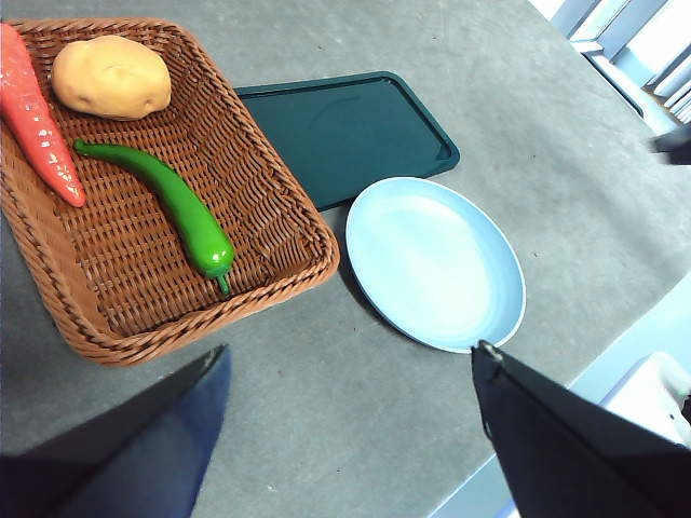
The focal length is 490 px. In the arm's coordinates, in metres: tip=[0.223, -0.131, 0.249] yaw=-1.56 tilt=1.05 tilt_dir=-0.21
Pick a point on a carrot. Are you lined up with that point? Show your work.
Carrot: pixel (35, 120)
Going straight down, the gripper lands at: (221, 517)
Error right in the picture ≈ -0.180 m
Error up in the picture ≈ 0.236 m
Picture right, in the arm's axes = (cos(yaw), sin(yaw)) = (cos(-1.56), sin(-1.56)) = (0.011, -1.000)
Picture up, in the arm's axes = (-sin(yaw), cos(yaw)) = (1.000, 0.011)
Move = error right × picture right + error up × picture up = -0.180 × (0.011, -1.000) + 0.236 × (1.000, 0.011) = (0.234, 0.183) m
Target = tip + move = (0.223, -0.131) + (0.234, 0.183) = (0.457, 0.052) m
Length of the move = √(0.234² + 0.183²) = 0.297 m
Lined up (within 0.02 m)? 0.297 ≥ 0.02, so no
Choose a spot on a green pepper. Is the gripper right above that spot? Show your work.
Green pepper: pixel (163, 196)
Going straight down, the gripper lands at: (221, 517)
Error right in the picture ≈ -0.086 m
Error up in the picture ≈ 0.213 m
Picture right, in the arm's axes = (cos(yaw), sin(yaw)) = (cos(-1.56), sin(-1.56)) = (0.011, -1.000)
Picture up, in the arm's axes = (-sin(yaw), cos(yaw)) = (1.000, 0.011)
Move = error right × picture right + error up × picture up = -0.086 × (0.011, -1.000) + 0.213 × (1.000, 0.011) = (0.212, 0.088) m
Target = tip + move = (0.223, -0.131) + (0.212, 0.088) = (0.435, -0.043) m
Length of the move = √(0.212² + 0.088²) = 0.230 m
Lined up (within 0.02 m)? 0.230 ≥ 0.02, so no
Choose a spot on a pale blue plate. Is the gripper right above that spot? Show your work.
Pale blue plate: pixel (434, 264)
Going straight down, the gripper lands at: (221, 517)
Error right in the picture ≈ 0.176 m
Error up in the picture ≈ 0.240 m
Picture right, in the arm's axes = (cos(yaw), sin(yaw)) = (cos(-1.56), sin(-1.56)) = (0.011, -1.000)
Picture up, in the arm's axes = (-sin(yaw), cos(yaw)) = (1.000, 0.011)
Move = error right × picture right + error up × picture up = 0.176 × (0.011, -1.000) + 0.240 × (1.000, 0.011) = (0.242, -0.173) m
Target = tip + move = (0.223, -0.131) + (0.242, -0.173) = (0.465, -0.304) m
Length of the move = √(0.242² + (-0.173)²) = 0.297 m
Lined up (within 0.02 m)? 0.297 ≥ 0.02, so no
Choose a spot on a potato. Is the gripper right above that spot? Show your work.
Potato: pixel (111, 76)
Going straight down, the gripper lands at: (221, 517)
Error right in the picture ≈ -0.145 m
Error up in the picture ≈ 0.297 m
Picture right, in the arm's axes = (cos(yaw), sin(yaw)) = (cos(-1.56), sin(-1.56)) = (0.011, -1.000)
Picture up, in the arm's axes = (-sin(yaw), cos(yaw)) = (1.000, 0.011)
Move = error right × picture right + error up × picture up = -0.145 × (0.011, -1.000) + 0.297 × (1.000, 0.011) = (0.295, 0.148) m
Target = tip + move = (0.223, -0.131) + (0.295, 0.148) = (0.518, 0.017) m
Length of the move = √(0.295² + 0.148²) = 0.330 m
Lined up (within 0.02 m)? 0.330 ≥ 0.02, so no
